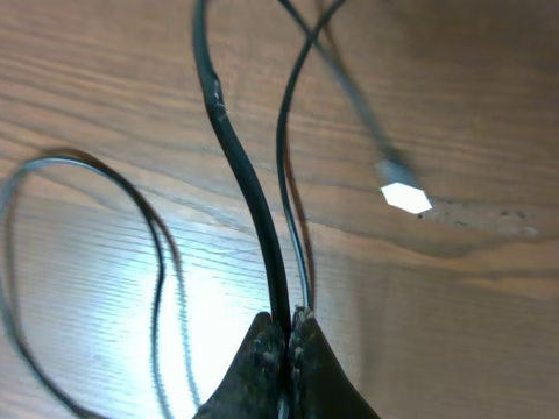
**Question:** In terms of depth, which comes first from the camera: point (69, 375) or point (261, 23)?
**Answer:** Point (261, 23)

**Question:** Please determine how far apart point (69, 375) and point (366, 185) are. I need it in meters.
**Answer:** 0.264 m

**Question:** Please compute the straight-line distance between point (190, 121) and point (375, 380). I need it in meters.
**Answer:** 0.224 m

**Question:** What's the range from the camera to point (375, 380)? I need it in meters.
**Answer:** 0.274 m

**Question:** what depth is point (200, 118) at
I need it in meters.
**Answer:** 0.248 m

